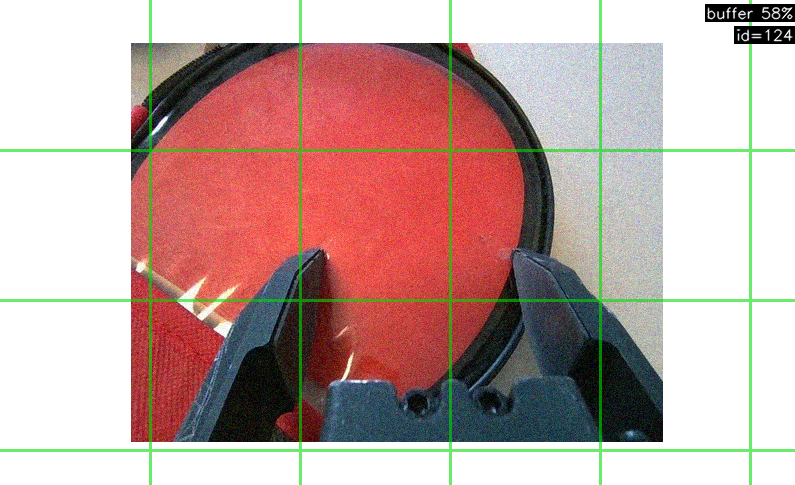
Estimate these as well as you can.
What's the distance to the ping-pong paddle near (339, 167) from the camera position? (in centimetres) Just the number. 13.5
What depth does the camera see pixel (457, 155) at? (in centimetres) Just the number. 14.1
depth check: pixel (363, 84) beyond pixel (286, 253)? Yes.
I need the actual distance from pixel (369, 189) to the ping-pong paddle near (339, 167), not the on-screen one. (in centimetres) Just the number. 1.6
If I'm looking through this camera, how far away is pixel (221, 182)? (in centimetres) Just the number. 13.0
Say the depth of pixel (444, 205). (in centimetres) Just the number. 13.3
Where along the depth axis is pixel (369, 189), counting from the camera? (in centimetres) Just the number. 13.3
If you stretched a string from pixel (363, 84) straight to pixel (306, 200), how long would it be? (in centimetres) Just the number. 6.4
